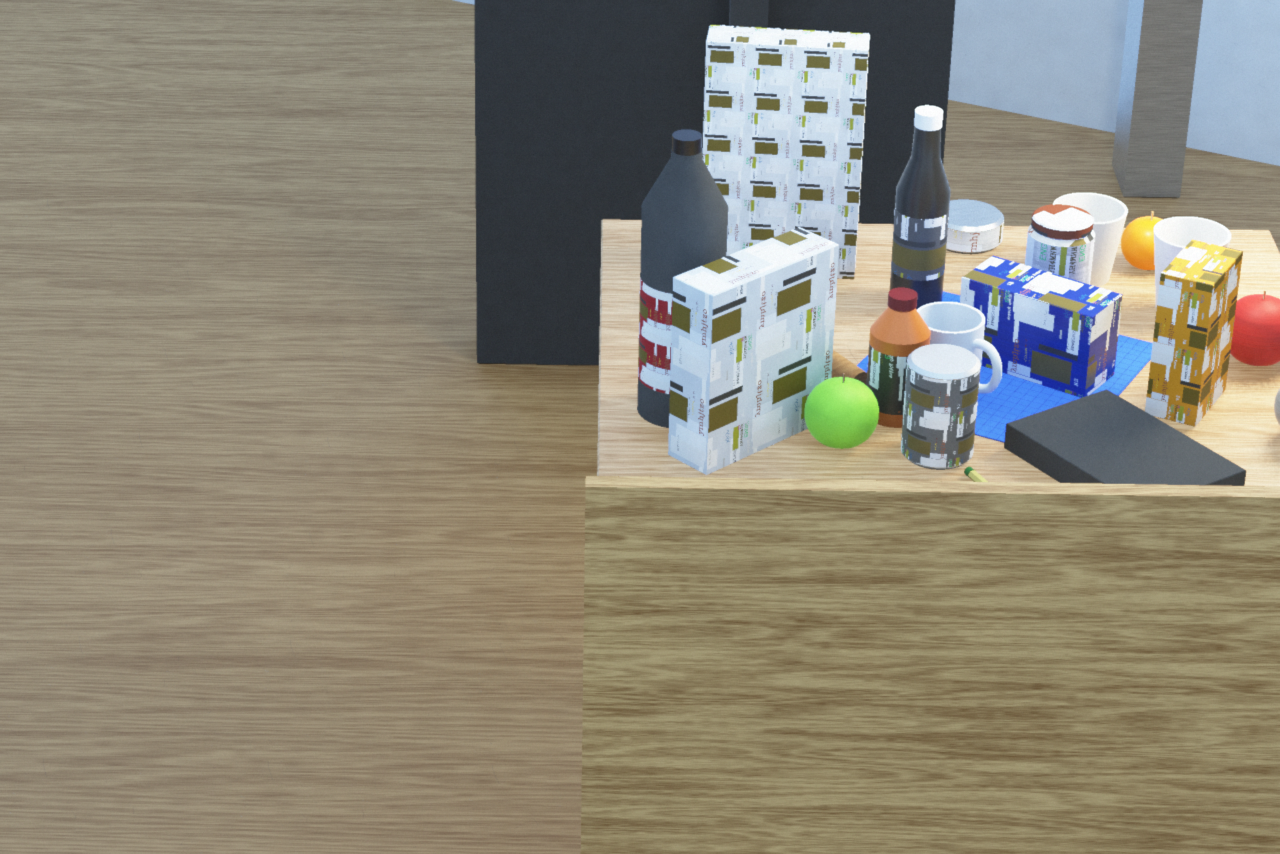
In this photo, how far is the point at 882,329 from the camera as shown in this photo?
3.073 meters

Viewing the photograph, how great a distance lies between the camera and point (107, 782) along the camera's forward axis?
3.877 meters

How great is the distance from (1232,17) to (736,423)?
114.06 inches

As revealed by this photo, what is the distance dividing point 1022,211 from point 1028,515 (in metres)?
2.860

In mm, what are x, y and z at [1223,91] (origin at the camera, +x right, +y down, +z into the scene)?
(1111, -639, 5694)

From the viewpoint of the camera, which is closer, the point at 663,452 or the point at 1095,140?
the point at 663,452

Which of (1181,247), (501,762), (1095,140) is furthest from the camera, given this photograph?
(1095,140)

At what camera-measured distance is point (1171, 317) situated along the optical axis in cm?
308.7

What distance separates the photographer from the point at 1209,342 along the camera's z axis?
309.2cm

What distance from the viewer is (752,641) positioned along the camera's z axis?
2.765 metres

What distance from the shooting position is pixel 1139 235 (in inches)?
134.90

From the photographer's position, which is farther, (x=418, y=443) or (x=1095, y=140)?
(x=1095, y=140)

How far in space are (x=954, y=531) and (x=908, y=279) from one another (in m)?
0.673

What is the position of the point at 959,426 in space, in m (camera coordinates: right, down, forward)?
(0.322, -0.001, 3.013)

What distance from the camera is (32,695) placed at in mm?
4049

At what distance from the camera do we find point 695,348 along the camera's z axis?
9.729 feet

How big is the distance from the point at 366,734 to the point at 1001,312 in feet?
3.980
